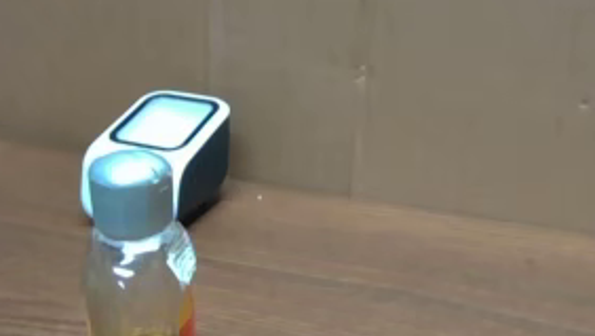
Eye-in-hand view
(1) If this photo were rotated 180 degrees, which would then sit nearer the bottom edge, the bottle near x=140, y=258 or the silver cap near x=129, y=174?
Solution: the silver cap
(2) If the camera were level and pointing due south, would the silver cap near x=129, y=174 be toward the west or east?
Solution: east
